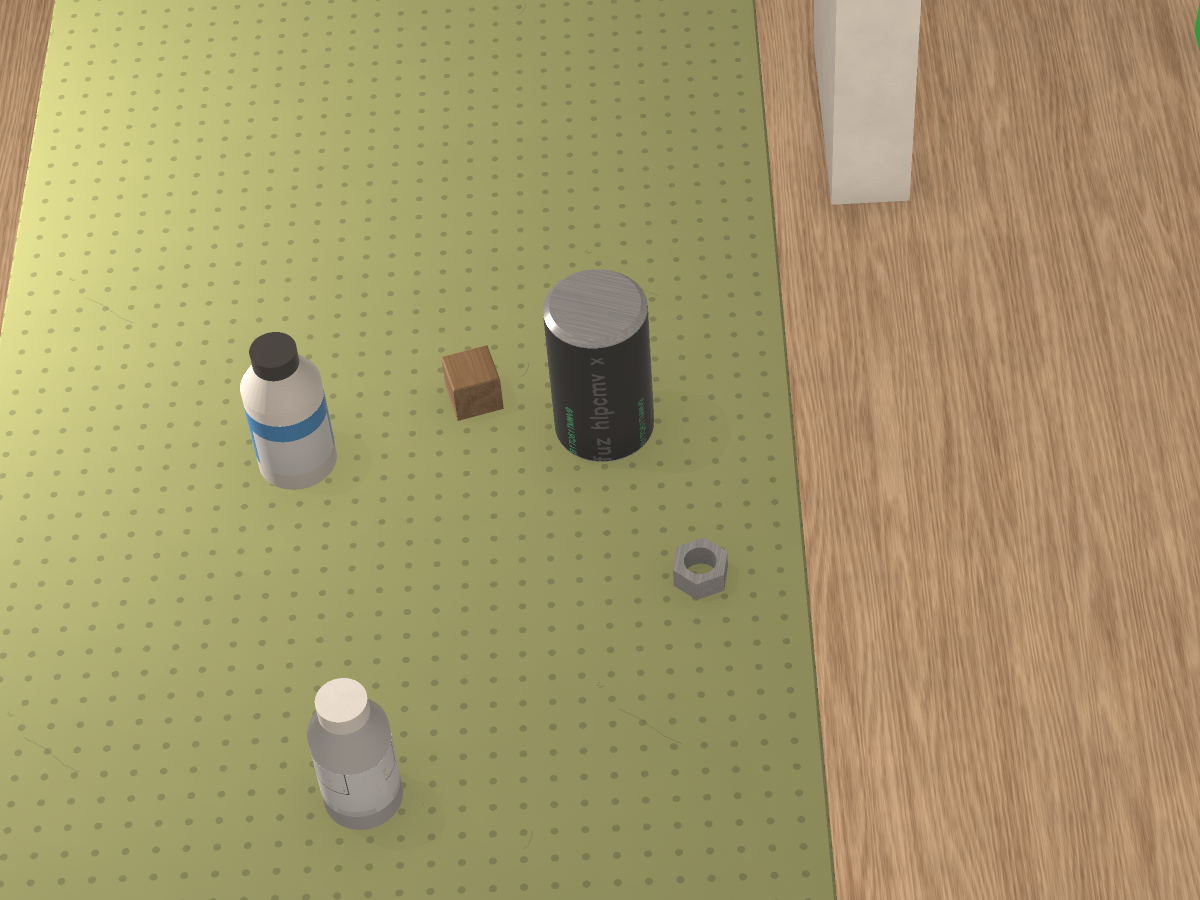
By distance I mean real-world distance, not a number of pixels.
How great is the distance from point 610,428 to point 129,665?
1.112 ft

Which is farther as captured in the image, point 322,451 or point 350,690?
point 322,451

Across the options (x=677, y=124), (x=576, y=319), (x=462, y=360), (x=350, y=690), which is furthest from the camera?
(x=677, y=124)

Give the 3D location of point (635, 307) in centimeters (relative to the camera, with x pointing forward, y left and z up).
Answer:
(161.8, -2.2, 8.9)

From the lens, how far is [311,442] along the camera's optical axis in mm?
1667

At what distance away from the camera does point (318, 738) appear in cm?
147.8

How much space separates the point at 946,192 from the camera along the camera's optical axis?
2808 millimetres

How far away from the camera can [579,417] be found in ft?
5.452

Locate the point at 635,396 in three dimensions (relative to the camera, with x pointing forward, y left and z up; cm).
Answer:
(165.5, -2.3, 3.4)

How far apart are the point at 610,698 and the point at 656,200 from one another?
1.390 feet

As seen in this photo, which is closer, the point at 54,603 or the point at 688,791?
the point at 688,791

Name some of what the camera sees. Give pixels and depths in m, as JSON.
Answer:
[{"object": "nut", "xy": [700, 556], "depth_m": 1.636}]

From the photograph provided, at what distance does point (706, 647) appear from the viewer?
1601 millimetres

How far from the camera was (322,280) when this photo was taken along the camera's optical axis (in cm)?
181.3

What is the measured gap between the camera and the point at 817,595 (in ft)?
8.139

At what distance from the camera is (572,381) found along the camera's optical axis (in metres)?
1.636

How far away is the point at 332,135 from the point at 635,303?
0.385 meters

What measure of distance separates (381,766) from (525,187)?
527 mm
